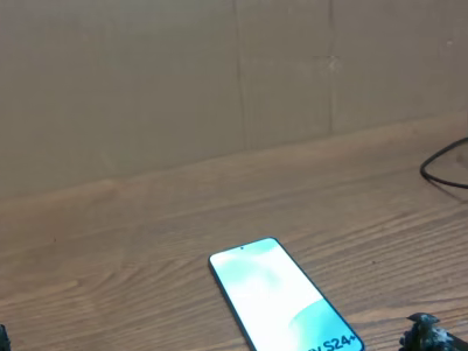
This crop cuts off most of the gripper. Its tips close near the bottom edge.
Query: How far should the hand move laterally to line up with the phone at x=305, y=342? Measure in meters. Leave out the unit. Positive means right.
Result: +0.082
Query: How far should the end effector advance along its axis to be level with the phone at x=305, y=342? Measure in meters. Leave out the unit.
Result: 0.140
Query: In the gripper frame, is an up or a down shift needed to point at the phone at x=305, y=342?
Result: down
